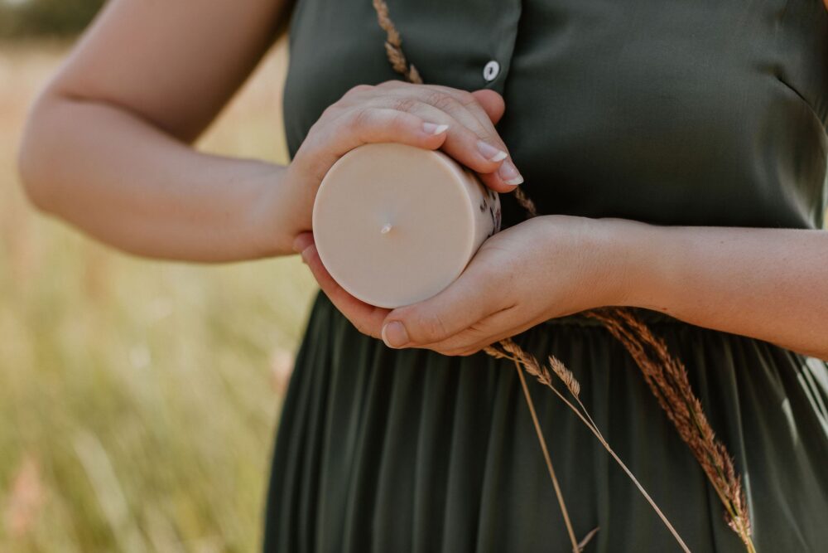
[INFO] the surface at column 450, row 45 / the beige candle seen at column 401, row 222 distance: 121 millimeters
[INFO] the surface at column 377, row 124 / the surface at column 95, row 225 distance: 267 millimeters
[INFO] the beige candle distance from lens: 536 millimeters
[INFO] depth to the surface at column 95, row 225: 719 millimeters
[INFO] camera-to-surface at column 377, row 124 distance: 521 millimeters
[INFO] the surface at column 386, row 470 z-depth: 637 millimeters
